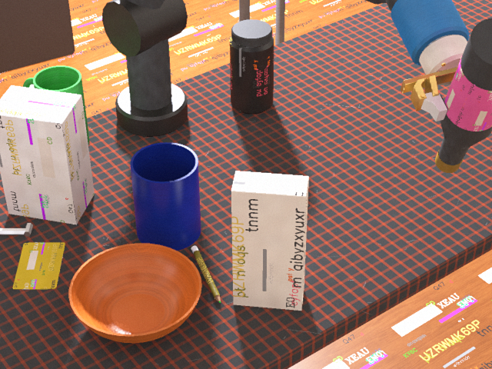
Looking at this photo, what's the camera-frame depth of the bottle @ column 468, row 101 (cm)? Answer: Depth: 100 centimetres.
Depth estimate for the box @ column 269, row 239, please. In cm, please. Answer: The box @ column 269, row 239 sits about 112 centimetres away.
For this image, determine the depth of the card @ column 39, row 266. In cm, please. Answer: Somewhere near 125 centimetres.
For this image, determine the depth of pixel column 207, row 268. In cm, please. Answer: Maybe 123 centimetres.
